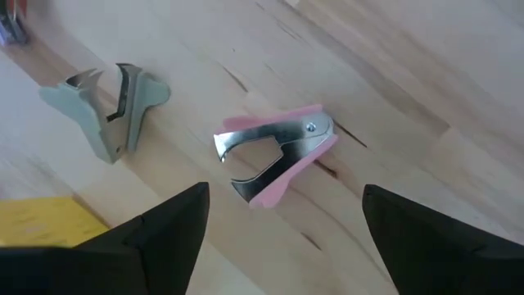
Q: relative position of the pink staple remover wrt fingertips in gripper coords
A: Roughly 0.006 meters to the right, 0.022 meters up and 0.022 meters forward.
